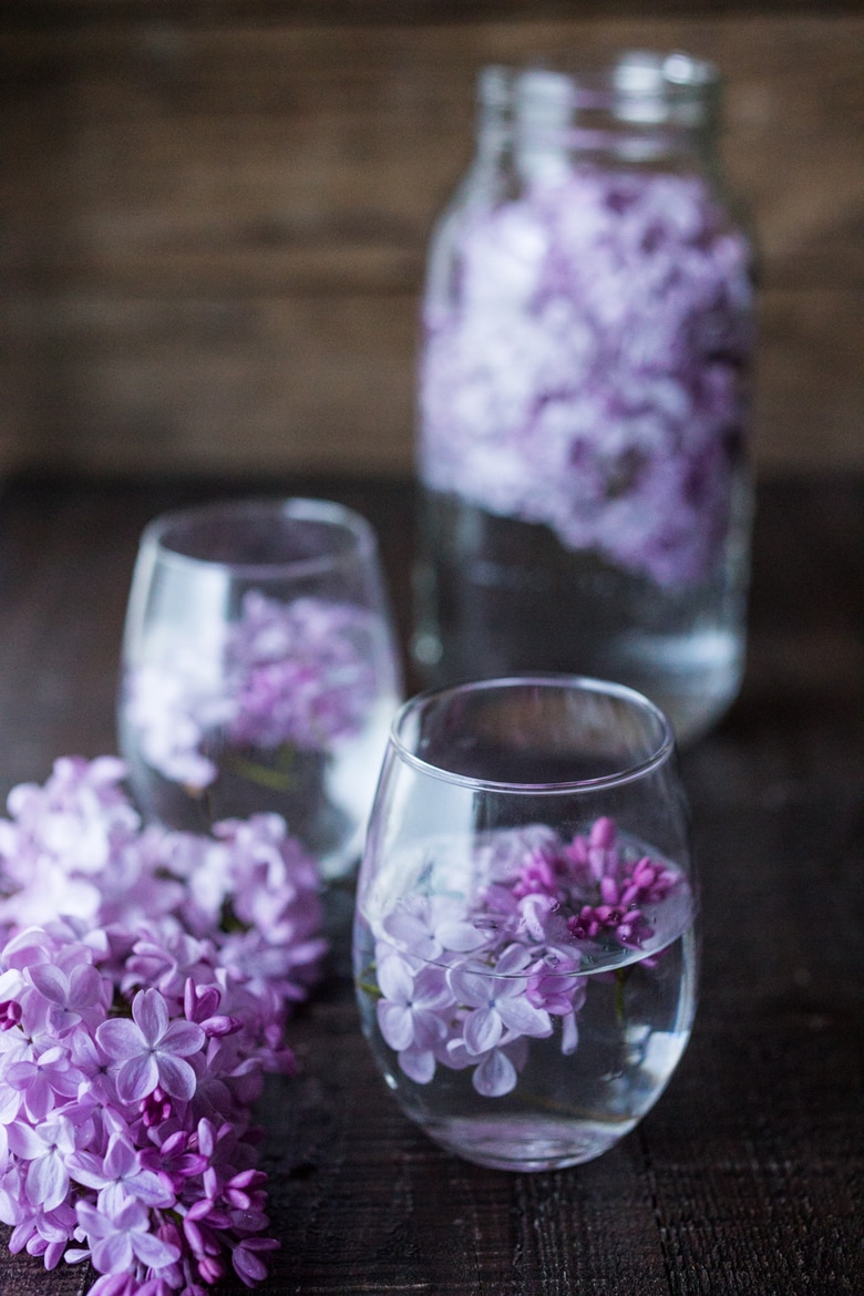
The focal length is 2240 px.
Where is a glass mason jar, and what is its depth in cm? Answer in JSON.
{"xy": [588, 394], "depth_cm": 75.0}
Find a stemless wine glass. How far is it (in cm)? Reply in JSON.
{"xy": [528, 916], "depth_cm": 54.7}
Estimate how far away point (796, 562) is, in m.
0.95
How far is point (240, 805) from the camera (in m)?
0.66
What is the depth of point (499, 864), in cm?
56.4
